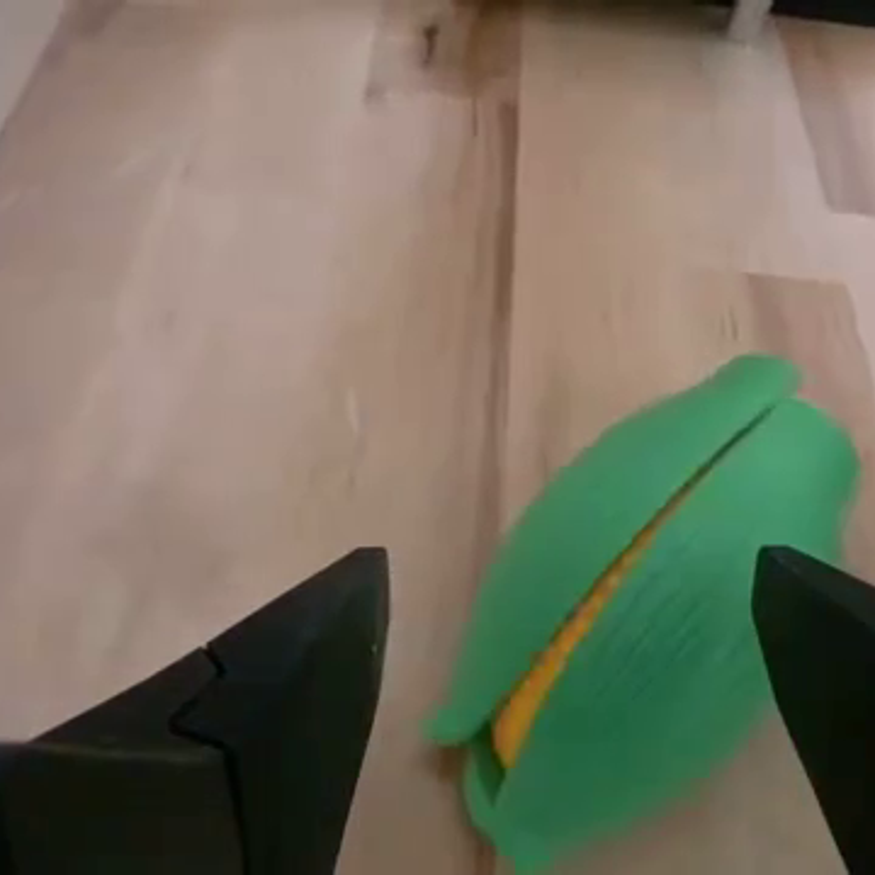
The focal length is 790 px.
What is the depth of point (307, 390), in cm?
17.9
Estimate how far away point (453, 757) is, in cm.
14.2
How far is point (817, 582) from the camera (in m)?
0.09
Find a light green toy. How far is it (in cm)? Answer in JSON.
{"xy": [608, 701], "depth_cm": 12.6}
